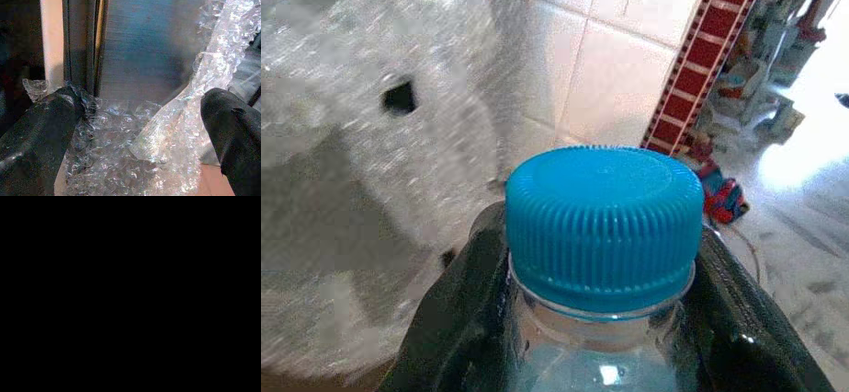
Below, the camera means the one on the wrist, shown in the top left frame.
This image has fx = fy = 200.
Query: Give me the range from the camera to the steel panel located at (148, 36). I need it in millimeters. Just the number.
Result: 101
Query: How far from the camera would you say the surface at (207, 46) is in millimeters? Just the number.
Result: 116
Query: Find the real distance, not the image one, between the steel panel located at (148, 36) and the surface at (130, 136). I need it in millimeters. Just the number.
Result: 56
Query: Quick one: depth of the surface at (134, 23) in millimeters? Just the number.
Result: 94
Query: Tell me the distance from the camera to the surface at (182, 58). I need it in millimeters. Just the number.
Result: 116
Query: What distance separates the surface at (134, 23) from the surface at (207, 46) in millimeters? Just the number.
Result: 48
Query: Distance of the surface at (130, 136) from the lens in millimeters? Just the number.
Result: 118
Query: What is the distance between the surface at (107, 33) and the surface at (177, 45), measured point to point in millimeters? Just the number.
Result: 39
